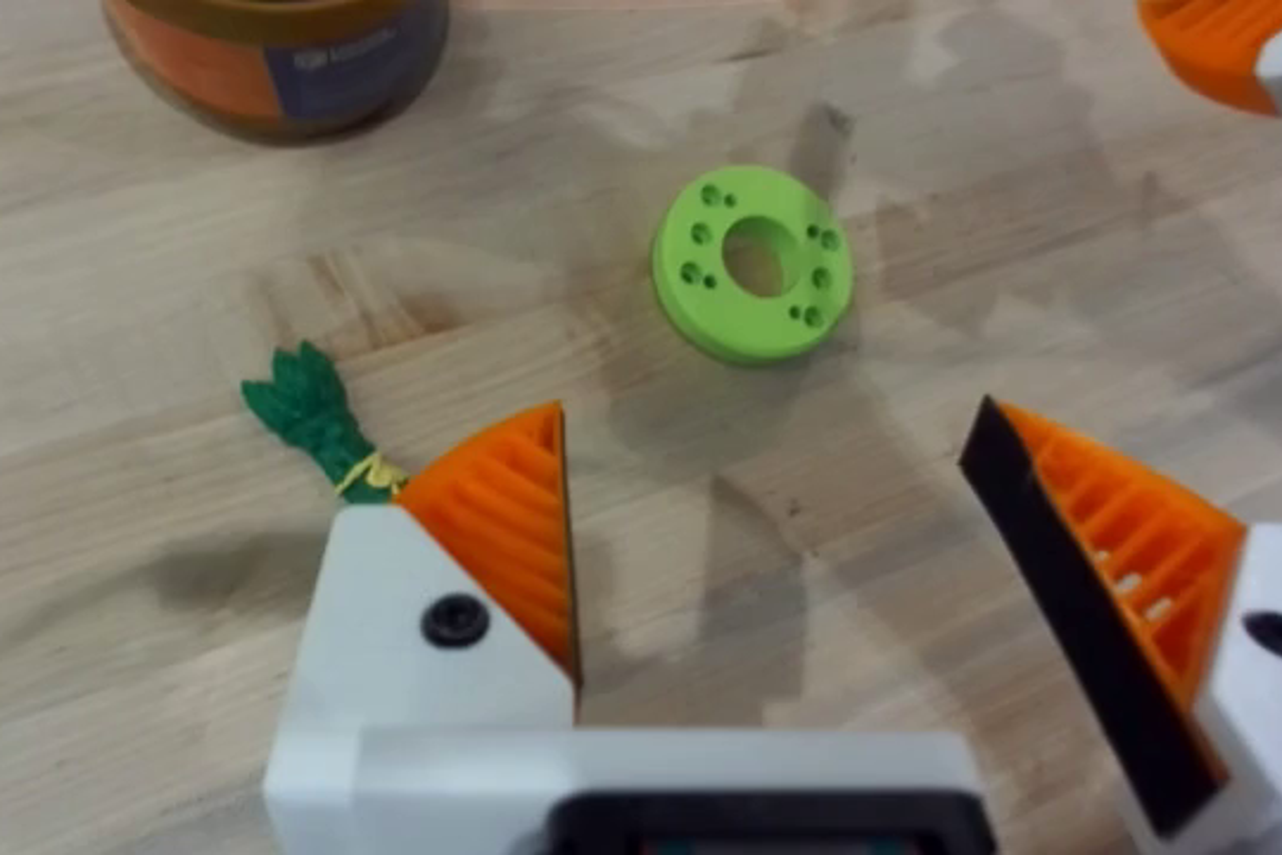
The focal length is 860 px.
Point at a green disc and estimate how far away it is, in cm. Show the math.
Position in the image: (744, 200)
Endpoints: (654, 264), (851, 264)
Apparent size = 851 - 654 = 197 px
Physical size ≈ 9.1 cm
Distance from the camera = focal length × physical size / apparent size = 860 × 9.1 / 197 = 39.7 cm
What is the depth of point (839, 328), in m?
0.40
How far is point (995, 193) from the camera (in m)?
0.44
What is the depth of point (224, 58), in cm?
30.5
